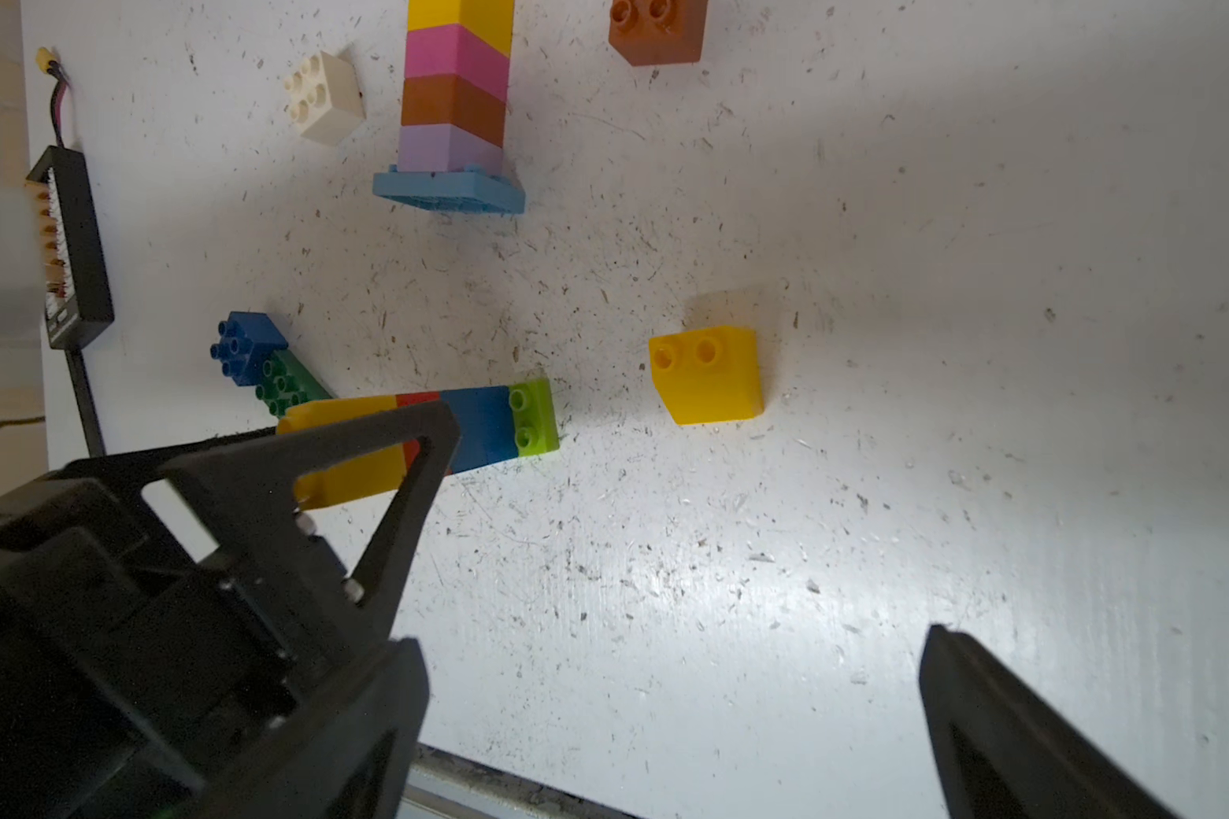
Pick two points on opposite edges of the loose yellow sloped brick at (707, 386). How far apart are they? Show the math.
True size ≈ 3.4 cm
Edge pixels: (701, 329), (711, 423)
Size in pixels = √((711 − 701)² + (423 − 329)²) = 95 px
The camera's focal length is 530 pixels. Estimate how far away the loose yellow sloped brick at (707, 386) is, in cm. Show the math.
Depth = focal length × true size ÷ size in pixels = 530 × 3.4 ÷ 95 = 19.0 cm
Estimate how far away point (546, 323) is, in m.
0.246
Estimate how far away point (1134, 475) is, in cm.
15.9
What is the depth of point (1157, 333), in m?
0.156
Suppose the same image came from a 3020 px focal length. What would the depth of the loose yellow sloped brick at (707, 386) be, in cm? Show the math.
Depth = focal length × true size ÷ size in pixels = 3020 × 3.4 ÷ 95 = 108.1 cm
